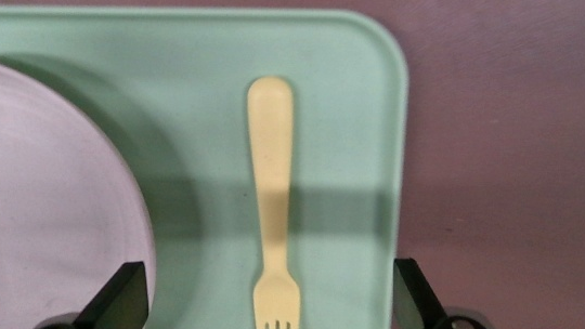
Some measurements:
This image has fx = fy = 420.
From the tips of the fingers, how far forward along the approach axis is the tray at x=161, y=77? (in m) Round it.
about 0.06 m
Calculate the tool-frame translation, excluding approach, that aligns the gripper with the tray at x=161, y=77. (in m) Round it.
left 0.06 m / up 0.07 m
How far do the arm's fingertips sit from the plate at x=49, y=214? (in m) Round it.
about 0.14 m
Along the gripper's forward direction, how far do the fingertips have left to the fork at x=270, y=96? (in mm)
about 51 mm
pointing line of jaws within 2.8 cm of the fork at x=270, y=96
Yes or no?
no
